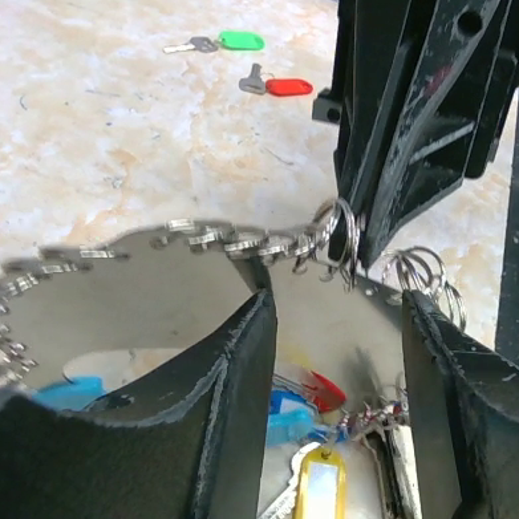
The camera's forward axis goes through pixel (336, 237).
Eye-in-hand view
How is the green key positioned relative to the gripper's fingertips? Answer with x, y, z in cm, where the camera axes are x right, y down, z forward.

(-9.8, -21.1, 35.6)

